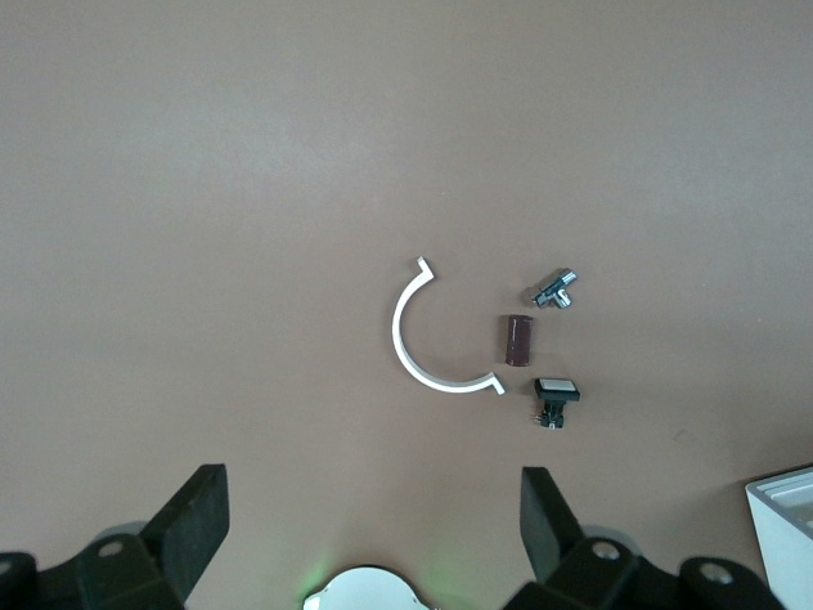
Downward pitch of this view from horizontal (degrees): 80
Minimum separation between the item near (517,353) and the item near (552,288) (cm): 1.7
